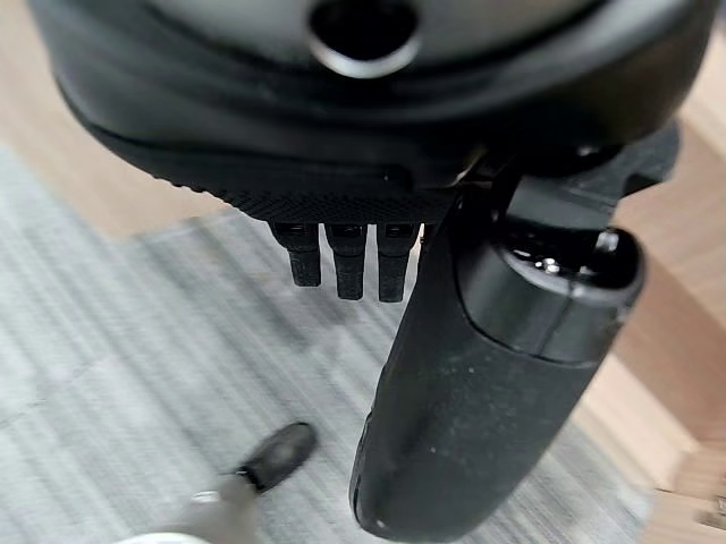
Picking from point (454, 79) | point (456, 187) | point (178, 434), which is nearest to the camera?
point (454, 79)

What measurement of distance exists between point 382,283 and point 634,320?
1.829 ft

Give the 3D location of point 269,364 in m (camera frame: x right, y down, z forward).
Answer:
(-0.181, 0.130, 0.565)

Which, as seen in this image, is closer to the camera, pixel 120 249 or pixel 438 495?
pixel 438 495

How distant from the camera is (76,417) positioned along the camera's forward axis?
51.3 cm

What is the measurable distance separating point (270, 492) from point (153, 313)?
34.0cm

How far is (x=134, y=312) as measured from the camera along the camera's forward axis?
0.563m

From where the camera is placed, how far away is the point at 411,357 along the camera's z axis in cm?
6.7

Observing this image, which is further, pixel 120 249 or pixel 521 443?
pixel 120 249

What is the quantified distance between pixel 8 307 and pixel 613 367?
958 millimetres

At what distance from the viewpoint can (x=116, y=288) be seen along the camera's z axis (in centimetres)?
57.0

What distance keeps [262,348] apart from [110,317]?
0.247 m

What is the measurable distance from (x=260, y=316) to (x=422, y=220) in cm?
54.7

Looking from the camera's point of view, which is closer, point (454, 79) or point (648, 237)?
point (454, 79)

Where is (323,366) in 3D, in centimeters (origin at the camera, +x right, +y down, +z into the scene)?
(-9.4, 13.6, 57.5)

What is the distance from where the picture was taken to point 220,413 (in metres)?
0.538

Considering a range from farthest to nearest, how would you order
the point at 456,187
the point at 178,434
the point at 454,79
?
1. the point at 178,434
2. the point at 456,187
3. the point at 454,79

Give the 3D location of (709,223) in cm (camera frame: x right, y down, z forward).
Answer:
(45.8, -8.5, 47.6)

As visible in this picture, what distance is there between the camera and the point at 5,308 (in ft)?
1.774

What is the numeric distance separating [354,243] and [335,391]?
46.5cm

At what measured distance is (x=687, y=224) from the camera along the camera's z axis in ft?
1.658

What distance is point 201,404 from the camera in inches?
21.16

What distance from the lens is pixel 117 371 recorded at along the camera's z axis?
0.537 m
